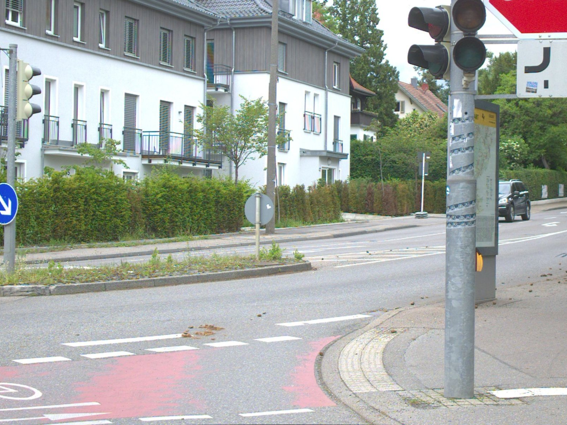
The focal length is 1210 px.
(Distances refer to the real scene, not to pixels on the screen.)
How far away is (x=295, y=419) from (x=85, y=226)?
25479mm

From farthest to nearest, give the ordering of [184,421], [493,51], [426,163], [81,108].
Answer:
[426,163]
[81,108]
[493,51]
[184,421]

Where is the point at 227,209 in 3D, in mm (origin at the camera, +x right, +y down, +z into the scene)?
(-1801, -98, 39166)

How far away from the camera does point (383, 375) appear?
33.9 ft

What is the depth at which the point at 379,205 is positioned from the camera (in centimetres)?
5698

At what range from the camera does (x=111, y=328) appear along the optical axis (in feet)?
43.3

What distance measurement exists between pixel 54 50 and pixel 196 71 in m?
10.9

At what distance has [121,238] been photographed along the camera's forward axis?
34583 millimetres

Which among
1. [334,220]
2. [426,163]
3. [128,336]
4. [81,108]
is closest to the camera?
[128,336]

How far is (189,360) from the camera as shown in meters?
11.2

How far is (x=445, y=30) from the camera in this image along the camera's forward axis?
29.8 ft

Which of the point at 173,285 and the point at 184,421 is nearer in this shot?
the point at 184,421

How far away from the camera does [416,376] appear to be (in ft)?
33.3

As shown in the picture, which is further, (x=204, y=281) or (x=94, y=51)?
(x=94, y=51)

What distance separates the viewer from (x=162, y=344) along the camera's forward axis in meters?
12.2

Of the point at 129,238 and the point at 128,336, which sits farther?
the point at 129,238

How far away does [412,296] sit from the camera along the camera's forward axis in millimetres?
17334

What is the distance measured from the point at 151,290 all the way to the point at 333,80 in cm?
4868

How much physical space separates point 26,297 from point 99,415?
8.65 meters

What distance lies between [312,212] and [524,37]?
38480 millimetres

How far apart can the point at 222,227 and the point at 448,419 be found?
30.9m

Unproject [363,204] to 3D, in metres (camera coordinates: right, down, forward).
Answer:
(3.78, -0.36, 57.27)

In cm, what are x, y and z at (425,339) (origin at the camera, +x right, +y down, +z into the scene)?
(146, 130, 1254)
